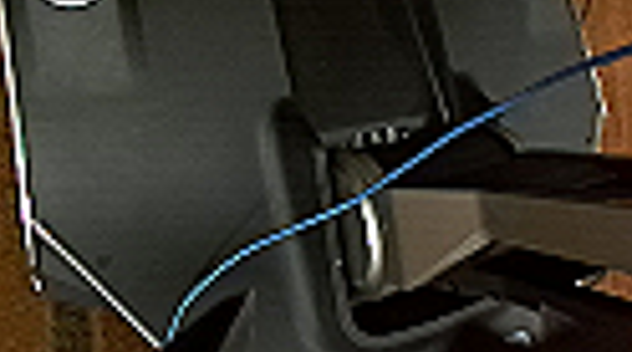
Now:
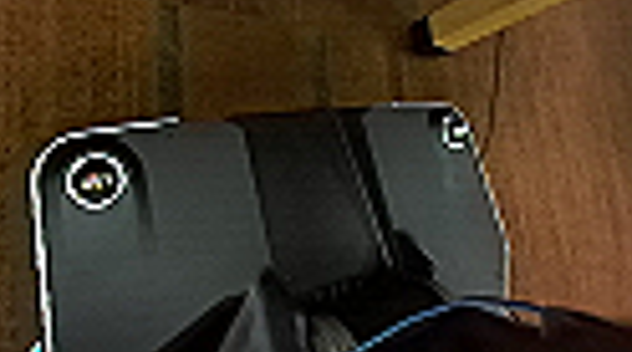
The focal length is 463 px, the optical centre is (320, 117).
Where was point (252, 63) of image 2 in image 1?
out of view
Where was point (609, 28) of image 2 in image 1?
out of view
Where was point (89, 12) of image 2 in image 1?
out of view
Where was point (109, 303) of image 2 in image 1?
[91, 119]
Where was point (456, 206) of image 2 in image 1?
[537, 53]
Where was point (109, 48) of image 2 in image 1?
out of view
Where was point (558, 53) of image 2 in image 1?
out of view
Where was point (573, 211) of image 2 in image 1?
out of view
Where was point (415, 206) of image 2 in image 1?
[482, 47]
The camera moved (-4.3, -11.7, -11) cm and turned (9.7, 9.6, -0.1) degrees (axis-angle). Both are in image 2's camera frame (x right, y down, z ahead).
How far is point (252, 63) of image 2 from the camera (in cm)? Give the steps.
Match in image 1: out of view, so can't triangulate
Depth: about 91.8 cm
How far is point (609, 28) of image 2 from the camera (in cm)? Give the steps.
Match in image 1: out of view, so can't triangulate
Depth: about 185.1 cm
